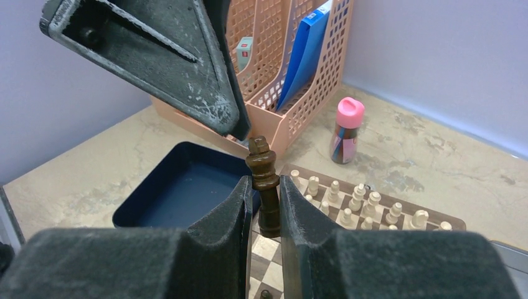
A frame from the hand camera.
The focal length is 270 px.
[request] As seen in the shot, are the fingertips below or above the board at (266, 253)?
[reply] above
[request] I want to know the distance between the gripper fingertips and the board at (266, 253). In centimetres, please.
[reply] approx. 26.0 cm
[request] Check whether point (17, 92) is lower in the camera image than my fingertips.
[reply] no
